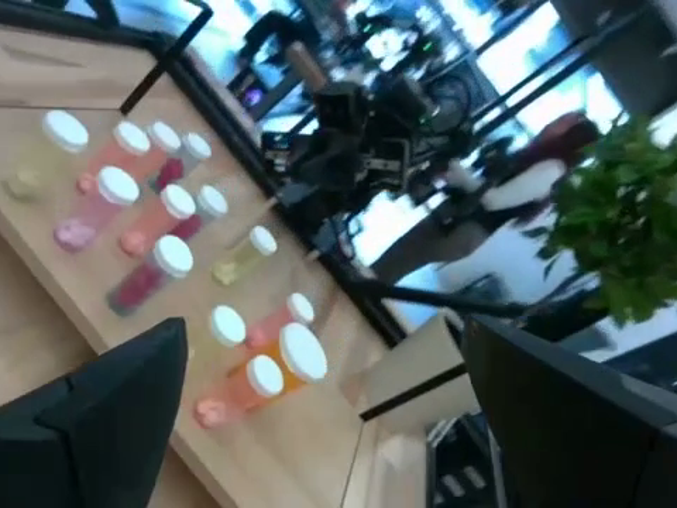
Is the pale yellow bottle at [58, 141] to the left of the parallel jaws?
yes
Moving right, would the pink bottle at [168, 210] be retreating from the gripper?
no
